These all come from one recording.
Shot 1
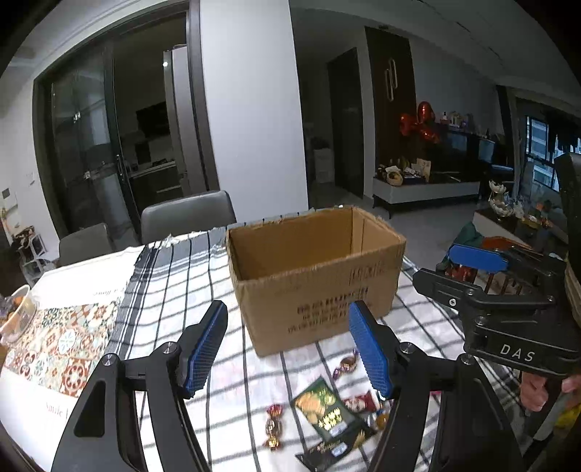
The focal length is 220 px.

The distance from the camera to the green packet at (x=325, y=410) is 21 centimetres.
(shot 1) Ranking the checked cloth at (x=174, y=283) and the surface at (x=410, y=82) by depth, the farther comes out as the surface at (x=410, y=82).
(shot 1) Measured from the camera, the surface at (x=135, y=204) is 139 centimetres away.
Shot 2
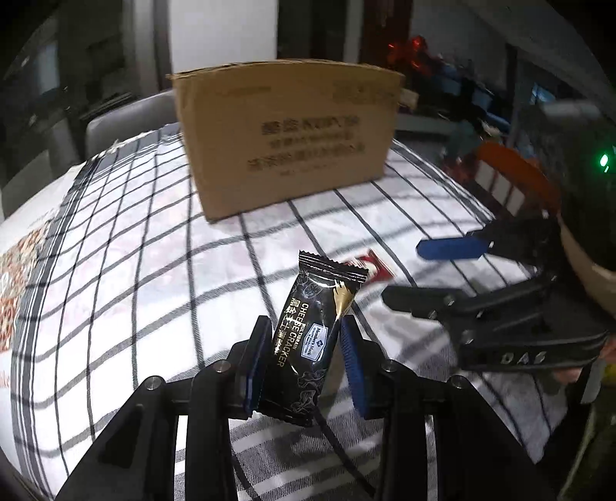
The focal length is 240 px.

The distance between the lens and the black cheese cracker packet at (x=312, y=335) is 11 centimetres.
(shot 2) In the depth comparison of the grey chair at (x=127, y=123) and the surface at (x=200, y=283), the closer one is the surface at (x=200, y=283).
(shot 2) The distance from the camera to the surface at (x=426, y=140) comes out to 244 centimetres.
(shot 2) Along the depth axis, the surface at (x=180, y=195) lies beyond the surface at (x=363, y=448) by 16 centimetres.
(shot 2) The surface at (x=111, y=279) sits 18 centimetres from the camera.
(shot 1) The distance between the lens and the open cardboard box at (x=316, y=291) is 26 centimetres.
